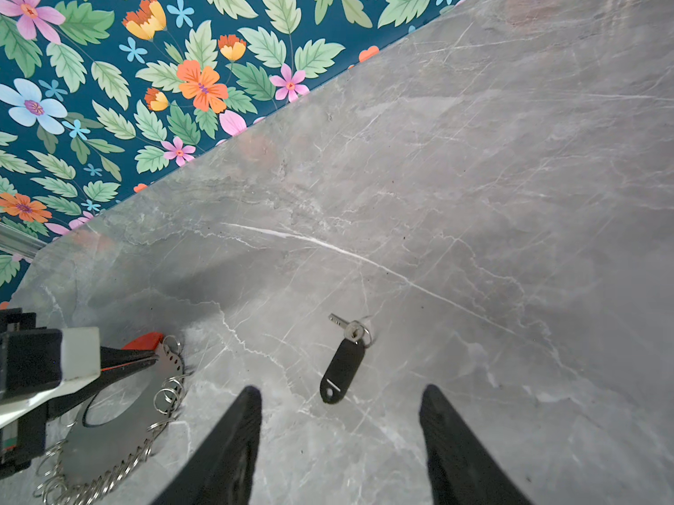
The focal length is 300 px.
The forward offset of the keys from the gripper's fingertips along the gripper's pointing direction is 3.8 inches.
